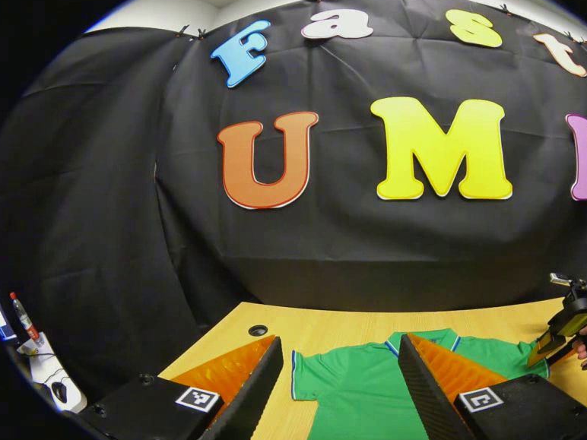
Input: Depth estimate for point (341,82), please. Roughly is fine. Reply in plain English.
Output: The range from the camera to point (341,82) is 54 cm.
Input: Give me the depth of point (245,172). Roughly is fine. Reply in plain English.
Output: Seen from the camera, point (245,172) lies at a depth of 67 cm.
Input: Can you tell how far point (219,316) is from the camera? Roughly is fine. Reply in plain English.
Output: The z-distance from the camera to point (219,316) is 81 cm.
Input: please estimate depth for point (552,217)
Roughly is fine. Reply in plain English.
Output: The depth of point (552,217) is 36 cm.
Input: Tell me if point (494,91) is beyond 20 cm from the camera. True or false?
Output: true
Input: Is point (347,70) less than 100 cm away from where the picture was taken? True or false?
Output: true
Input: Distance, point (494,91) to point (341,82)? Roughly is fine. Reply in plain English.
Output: Point (341,82) lies at a distance from point (494,91) of about 42 cm.
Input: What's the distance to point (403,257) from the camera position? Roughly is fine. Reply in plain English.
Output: As far as I can tell, point (403,257) is 54 cm from the camera.
